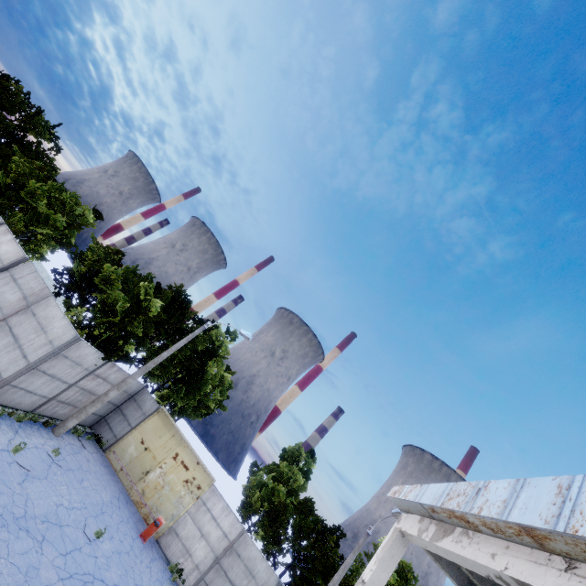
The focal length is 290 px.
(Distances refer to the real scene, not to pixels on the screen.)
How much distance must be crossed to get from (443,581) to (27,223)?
4092 inches

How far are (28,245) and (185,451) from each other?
605 inches

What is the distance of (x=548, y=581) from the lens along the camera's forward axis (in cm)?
320

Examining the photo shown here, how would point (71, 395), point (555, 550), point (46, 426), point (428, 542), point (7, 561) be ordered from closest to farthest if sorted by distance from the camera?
point (555, 550) → point (428, 542) → point (7, 561) → point (46, 426) → point (71, 395)

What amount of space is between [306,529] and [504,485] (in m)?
19.7

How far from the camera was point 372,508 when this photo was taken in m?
79.1

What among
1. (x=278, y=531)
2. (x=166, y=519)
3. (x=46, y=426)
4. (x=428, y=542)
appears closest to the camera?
(x=428, y=542)

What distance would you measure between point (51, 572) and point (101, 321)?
32.2 ft

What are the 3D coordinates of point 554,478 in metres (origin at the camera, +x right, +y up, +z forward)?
(3.23, -2.29, 3.62)

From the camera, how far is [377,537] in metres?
71.4

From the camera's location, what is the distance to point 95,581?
1000cm

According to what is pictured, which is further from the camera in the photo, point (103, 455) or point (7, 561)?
point (103, 455)

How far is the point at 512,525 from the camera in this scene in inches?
145

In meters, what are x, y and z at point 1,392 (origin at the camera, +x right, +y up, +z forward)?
(-11.41, -3.89, 11.47)

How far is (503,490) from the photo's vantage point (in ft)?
13.7

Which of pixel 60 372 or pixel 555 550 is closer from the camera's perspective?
pixel 555 550

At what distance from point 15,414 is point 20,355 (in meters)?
2.46

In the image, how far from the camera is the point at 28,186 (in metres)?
17.8

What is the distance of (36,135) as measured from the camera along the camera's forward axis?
25875 mm

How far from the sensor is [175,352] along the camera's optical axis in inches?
736

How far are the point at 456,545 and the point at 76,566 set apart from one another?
12104 millimetres

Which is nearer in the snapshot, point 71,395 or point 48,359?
point 48,359

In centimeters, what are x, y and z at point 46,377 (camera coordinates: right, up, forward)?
(-1066, -366, 1266)
